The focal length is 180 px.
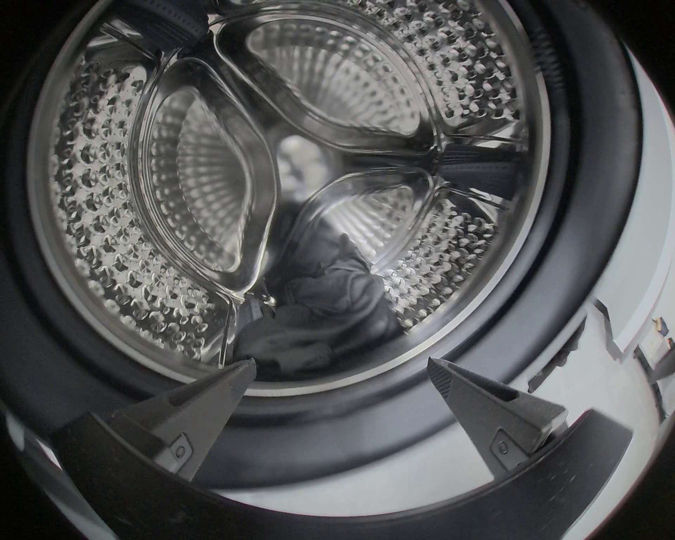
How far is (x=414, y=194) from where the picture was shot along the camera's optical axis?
0.313 meters

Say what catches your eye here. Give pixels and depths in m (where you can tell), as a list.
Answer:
- dark clothes [319, 309]: 0.291 m
- steel drum [106, 233]

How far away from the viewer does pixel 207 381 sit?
0.063 m

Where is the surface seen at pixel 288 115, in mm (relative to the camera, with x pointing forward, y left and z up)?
(185, 61, 195)

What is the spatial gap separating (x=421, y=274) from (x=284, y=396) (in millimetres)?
281

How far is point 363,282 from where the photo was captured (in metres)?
0.327

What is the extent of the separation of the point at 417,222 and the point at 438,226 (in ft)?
0.169

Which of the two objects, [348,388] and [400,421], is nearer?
[400,421]

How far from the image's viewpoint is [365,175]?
26.1 cm

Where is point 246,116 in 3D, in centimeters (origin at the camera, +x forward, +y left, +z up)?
(17.4, 11.4, 19.3)

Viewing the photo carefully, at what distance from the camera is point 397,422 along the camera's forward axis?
112 mm

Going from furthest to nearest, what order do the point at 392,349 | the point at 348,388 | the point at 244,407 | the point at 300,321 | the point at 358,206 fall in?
the point at 358,206, the point at 300,321, the point at 392,349, the point at 348,388, the point at 244,407

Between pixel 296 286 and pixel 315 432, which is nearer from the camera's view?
pixel 315 432

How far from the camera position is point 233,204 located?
0.233 meters

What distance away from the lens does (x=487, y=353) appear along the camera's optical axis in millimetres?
115

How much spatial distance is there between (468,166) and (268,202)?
28.4 cm

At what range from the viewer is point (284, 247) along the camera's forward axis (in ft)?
0.998

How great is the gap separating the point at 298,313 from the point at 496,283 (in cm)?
23.2
